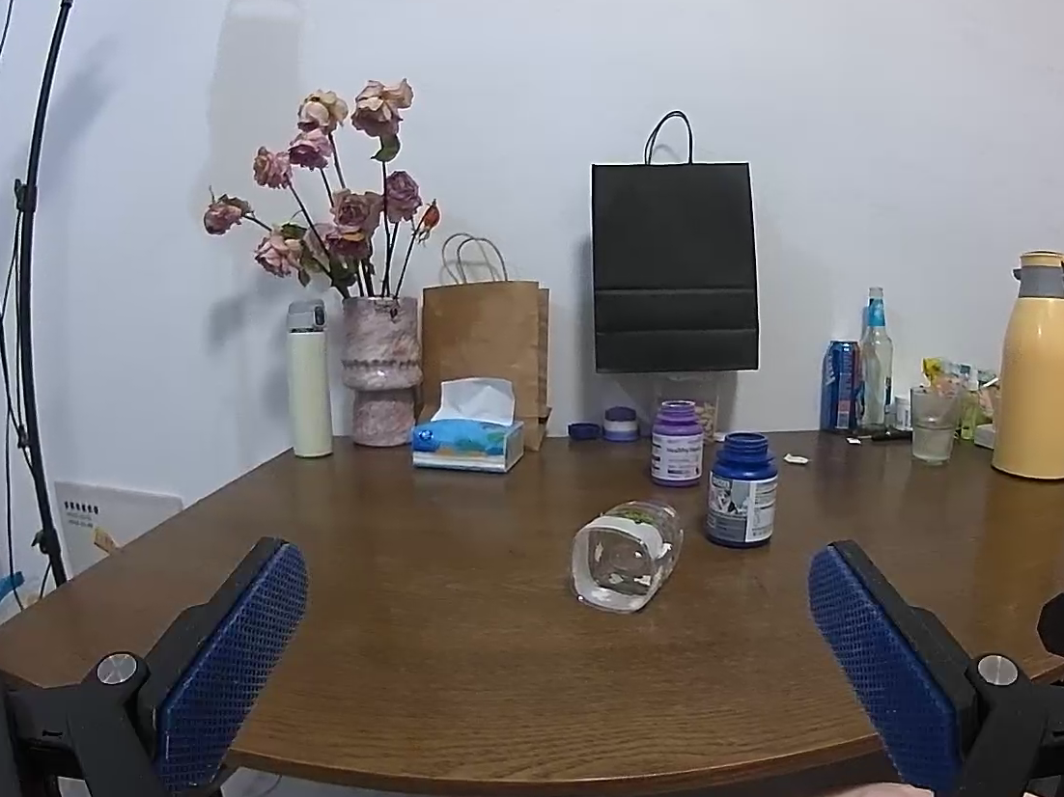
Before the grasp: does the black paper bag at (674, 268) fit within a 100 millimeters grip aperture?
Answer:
no
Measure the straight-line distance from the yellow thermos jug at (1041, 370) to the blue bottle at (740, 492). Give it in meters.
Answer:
0.512
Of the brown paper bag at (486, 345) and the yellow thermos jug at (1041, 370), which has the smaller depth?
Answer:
yellow thermos jug
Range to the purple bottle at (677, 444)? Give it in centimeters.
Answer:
71.5
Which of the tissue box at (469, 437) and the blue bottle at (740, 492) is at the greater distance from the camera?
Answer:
tissue box
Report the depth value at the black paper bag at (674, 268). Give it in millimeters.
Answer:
895
